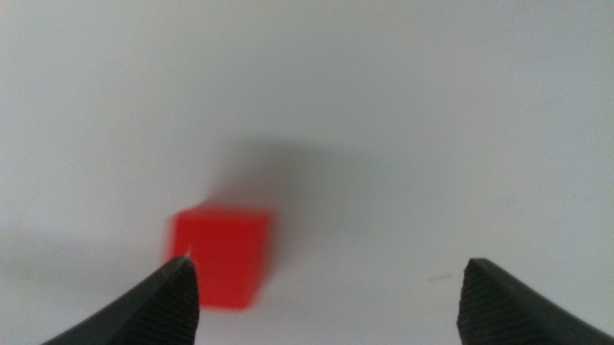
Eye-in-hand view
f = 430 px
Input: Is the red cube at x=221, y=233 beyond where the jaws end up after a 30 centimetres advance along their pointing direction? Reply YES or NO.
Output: NO
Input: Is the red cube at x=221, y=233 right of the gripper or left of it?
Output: left
